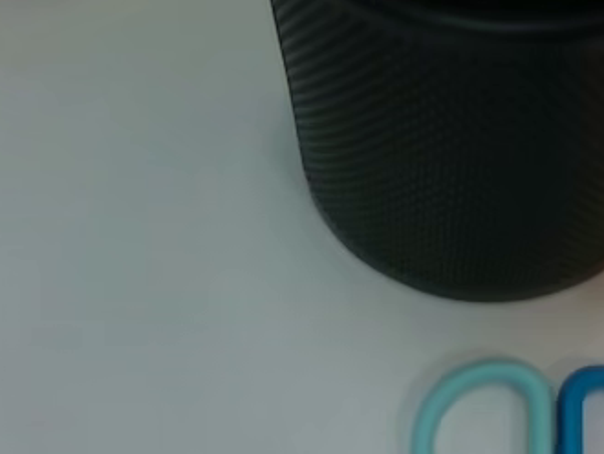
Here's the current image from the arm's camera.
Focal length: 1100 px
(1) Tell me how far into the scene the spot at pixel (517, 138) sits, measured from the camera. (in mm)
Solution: 160
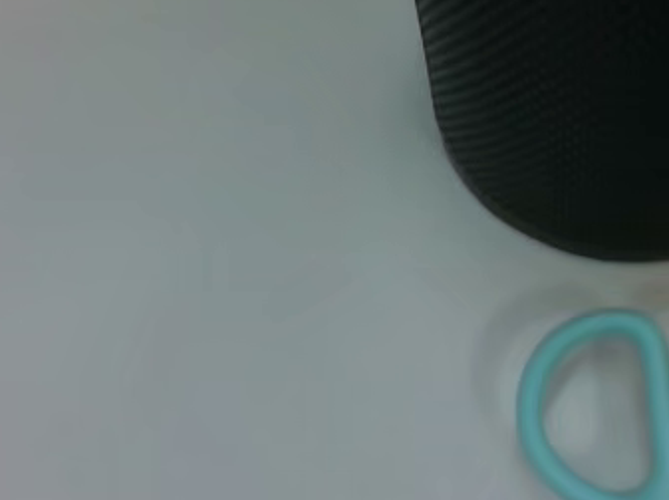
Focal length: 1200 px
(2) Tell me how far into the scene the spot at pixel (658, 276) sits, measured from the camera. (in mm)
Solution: 223
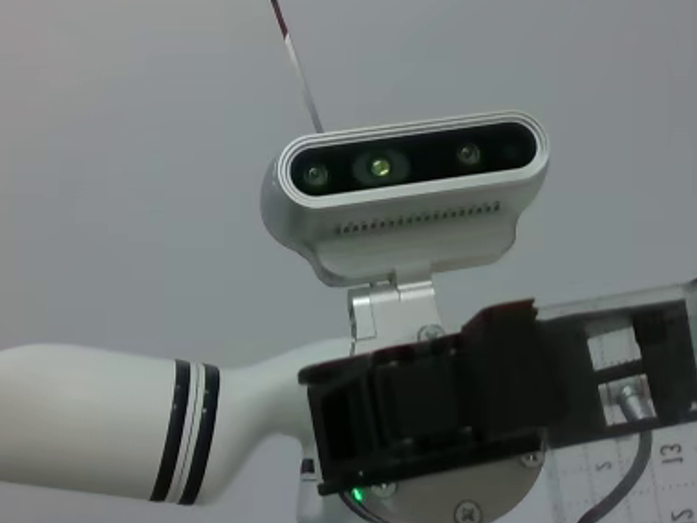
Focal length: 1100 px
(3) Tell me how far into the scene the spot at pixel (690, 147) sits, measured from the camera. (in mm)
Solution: 817
